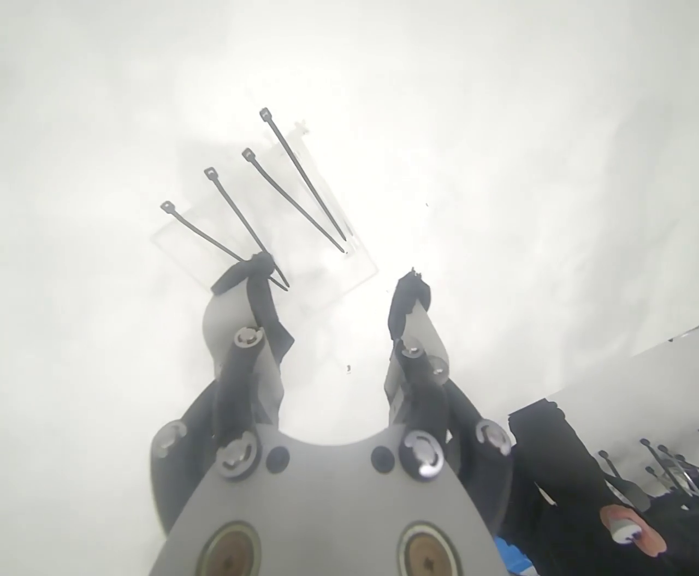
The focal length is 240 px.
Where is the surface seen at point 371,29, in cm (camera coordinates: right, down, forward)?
(2.0, -14.9, 14.1)

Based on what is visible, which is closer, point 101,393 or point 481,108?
point 481,108

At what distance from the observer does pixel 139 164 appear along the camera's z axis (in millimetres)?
149

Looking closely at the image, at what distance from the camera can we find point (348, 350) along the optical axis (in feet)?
0.799

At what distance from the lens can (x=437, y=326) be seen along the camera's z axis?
0.253 metres

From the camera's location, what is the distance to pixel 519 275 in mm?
246

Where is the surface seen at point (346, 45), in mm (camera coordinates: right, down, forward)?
(6, -141, 142)

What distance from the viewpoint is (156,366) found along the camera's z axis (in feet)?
0.696

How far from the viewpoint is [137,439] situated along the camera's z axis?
0.241 metres

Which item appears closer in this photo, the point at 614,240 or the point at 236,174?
the point at 236,174

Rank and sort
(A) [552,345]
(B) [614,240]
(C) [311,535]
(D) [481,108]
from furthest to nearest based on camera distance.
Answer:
1. (A) [552,345]
2. (B) [614,240]
3. (D) [481,108]
4. (C) [311,535]

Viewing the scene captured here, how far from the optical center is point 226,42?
132 mm

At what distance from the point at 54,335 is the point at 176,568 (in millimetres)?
232

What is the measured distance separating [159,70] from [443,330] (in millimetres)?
294

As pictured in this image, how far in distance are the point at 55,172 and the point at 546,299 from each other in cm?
42.4

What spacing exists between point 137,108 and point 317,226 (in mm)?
121

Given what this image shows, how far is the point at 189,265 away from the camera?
18.1cm

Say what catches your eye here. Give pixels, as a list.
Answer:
- clear plate [327, 272]
